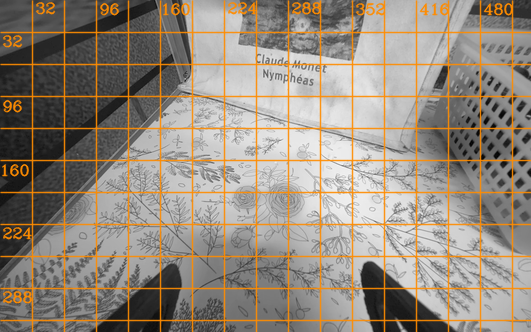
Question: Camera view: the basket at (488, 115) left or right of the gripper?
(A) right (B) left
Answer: (A)

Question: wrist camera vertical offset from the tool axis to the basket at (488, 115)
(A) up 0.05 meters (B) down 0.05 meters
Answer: (A)

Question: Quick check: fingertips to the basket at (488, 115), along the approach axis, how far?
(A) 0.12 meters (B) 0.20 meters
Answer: (A)

